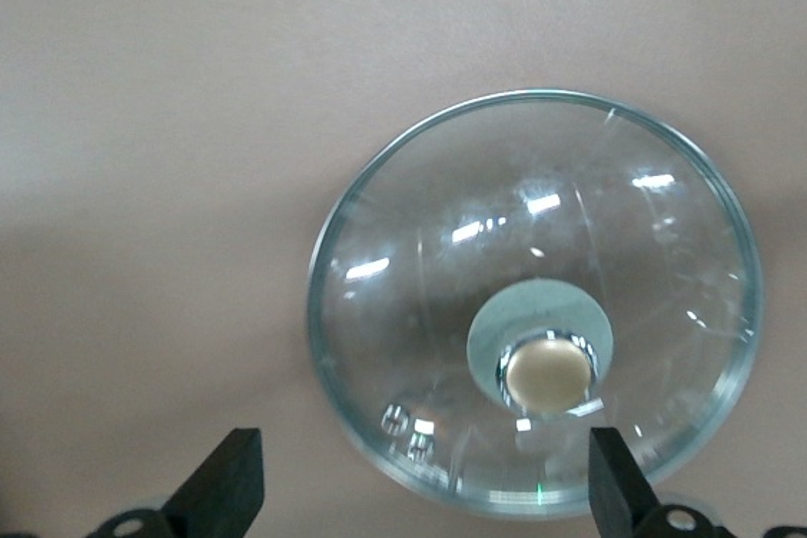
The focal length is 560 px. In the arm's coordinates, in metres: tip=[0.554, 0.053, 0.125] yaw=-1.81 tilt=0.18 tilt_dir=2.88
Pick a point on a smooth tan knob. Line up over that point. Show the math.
Smooth tan knob: pixel (545, 372)
Spot straight below the gripper: (443, 282)
Error right in the image: about 0.046 m
Error up in the image: about -0.020 m
Image right, in the arm's axes = (cos(yaw), sin(yaw)) = (cos(-1.81), sin(-1.81)) = (-0.237, -0.972)
Image up, in the arm's axes = (-sin(yaw), cos(yaw)) = (0.972, -0.237)
Move = error right * image right + error up * image up = 0.046 * (-0.237, -0.972) + (-0.020) * (0.972, -0.237) = (-0.030, -0.040) m
New position = tip + move = (0.554, 0.053) + (-0.030, -0.040) = (0.524, 0.013) m
Distance to move = sqrt((-0.030)^2 + (-0.040)^2) = 0.050 m
Already lined up (within 0.02 m)? 0.050 >= 0.02, so no
